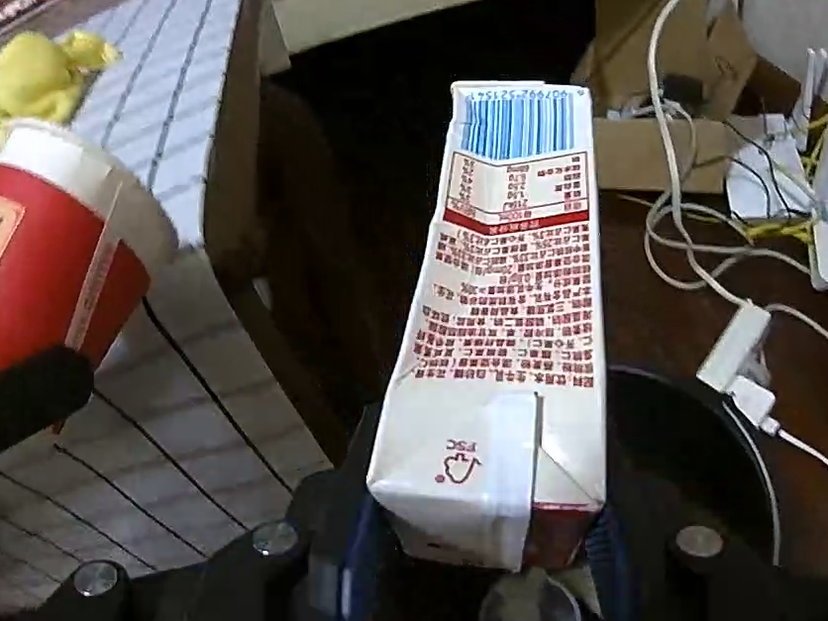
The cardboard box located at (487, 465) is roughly 3.4 centimeters across.
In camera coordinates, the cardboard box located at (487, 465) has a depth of 8.8 centimeters.
